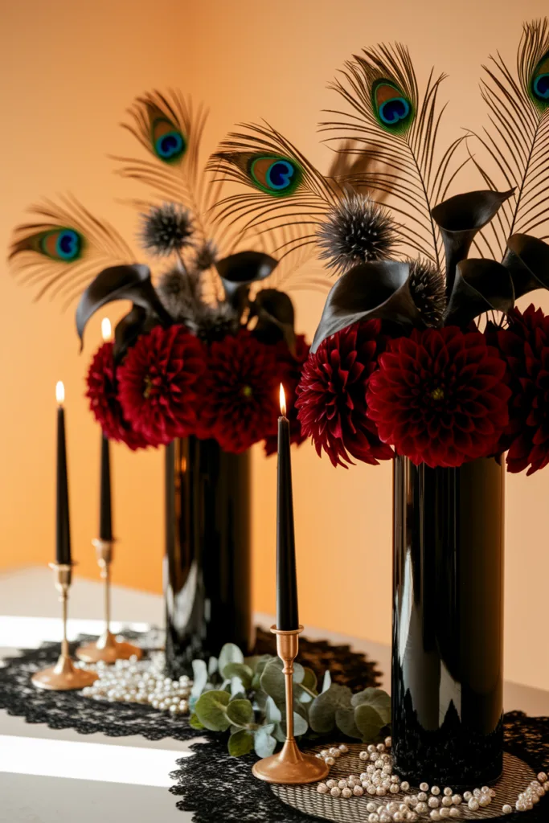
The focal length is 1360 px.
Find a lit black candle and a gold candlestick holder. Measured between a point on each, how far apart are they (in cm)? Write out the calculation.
Lit black candle: at (284, 533), depth ≈ 120.0 cm
Gold candlestick holder: at (289, 751), depth ≈ 123.2 cm
Gap across the image ≈ 20.0 cm
Depth gap = 123.2 − 120.0 = 3.2 cm
Straight-line distance = √(gap across the image² + depth gap²) = √(20.0² + 3.2²) = 20.3 cm
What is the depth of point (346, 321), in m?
1.14
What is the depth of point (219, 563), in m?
1.48
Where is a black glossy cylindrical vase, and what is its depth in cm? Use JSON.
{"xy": [448, 623], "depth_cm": 117.6}
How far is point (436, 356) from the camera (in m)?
1.12
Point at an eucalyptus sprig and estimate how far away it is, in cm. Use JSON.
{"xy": [264, 704], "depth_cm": 136.1}
